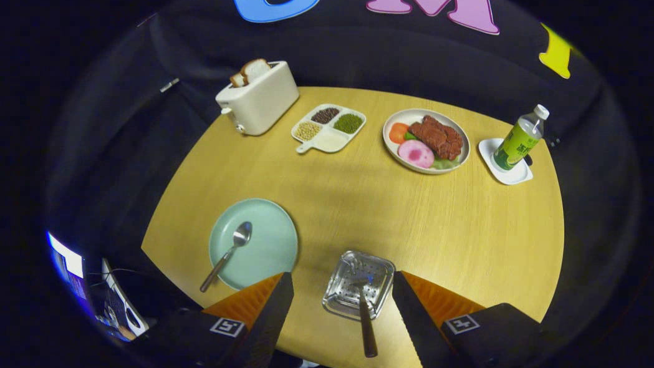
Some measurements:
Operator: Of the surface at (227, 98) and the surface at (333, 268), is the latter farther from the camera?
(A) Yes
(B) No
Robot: B
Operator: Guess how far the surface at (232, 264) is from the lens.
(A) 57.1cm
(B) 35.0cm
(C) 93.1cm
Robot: B
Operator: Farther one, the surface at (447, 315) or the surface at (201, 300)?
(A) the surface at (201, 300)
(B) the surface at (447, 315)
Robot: A
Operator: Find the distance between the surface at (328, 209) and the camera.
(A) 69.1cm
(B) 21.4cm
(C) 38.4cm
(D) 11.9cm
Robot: C
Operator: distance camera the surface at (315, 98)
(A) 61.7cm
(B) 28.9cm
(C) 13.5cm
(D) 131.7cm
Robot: A
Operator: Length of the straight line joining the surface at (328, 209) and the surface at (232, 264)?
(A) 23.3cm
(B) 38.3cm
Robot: A
